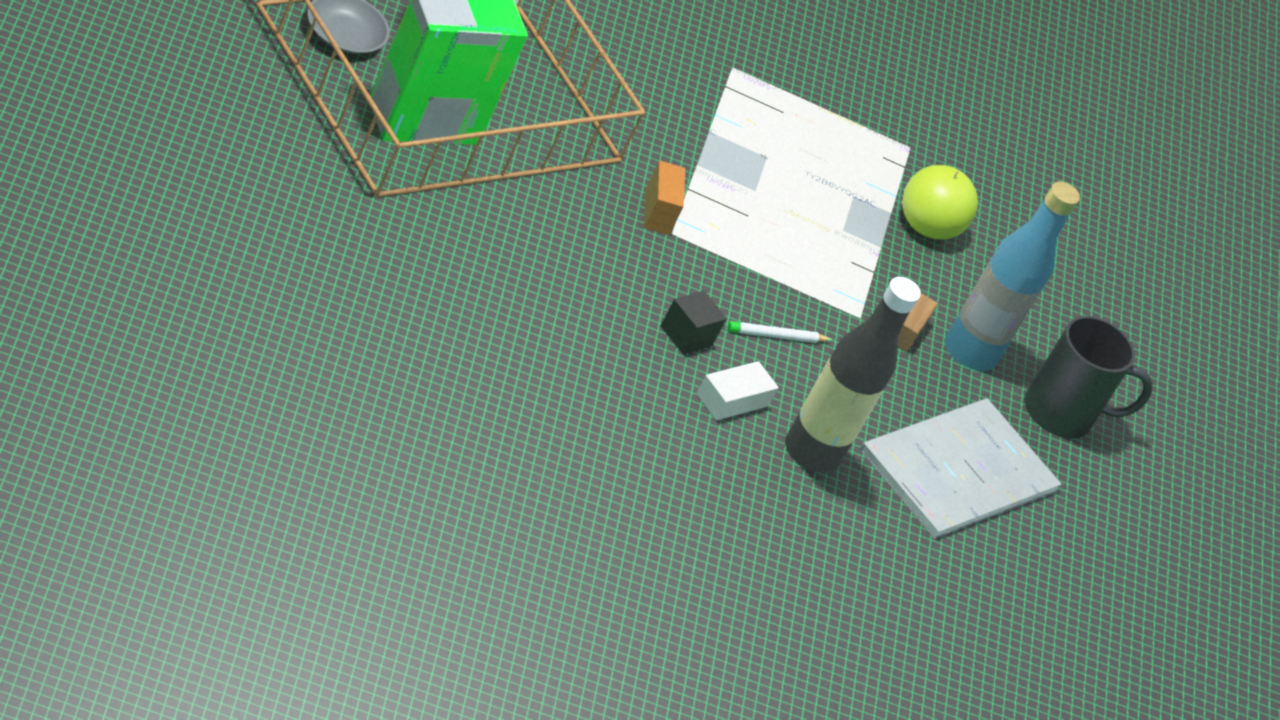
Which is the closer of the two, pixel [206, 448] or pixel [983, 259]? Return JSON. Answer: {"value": "pixel [206, 448]"}
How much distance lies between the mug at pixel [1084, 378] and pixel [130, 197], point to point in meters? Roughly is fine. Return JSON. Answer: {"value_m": 1.0}
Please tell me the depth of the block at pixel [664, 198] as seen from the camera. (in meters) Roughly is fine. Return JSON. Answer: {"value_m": 3.8}
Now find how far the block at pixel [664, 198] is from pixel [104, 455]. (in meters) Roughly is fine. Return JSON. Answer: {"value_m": 0.7}
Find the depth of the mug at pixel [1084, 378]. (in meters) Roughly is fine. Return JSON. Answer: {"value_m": 3.8}
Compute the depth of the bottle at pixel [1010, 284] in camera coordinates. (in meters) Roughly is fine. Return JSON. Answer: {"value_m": 3.8}
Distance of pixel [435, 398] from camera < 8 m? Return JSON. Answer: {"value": true}
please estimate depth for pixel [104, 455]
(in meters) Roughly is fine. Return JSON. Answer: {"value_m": 3.4}
